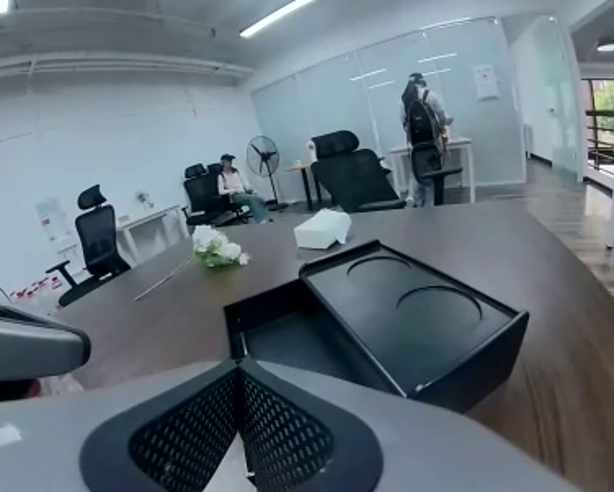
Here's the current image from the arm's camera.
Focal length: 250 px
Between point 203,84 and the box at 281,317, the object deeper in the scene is point 203,84.
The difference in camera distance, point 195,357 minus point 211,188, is -11 feet.
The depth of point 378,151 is 13 feet.
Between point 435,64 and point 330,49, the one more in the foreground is point 435,64.
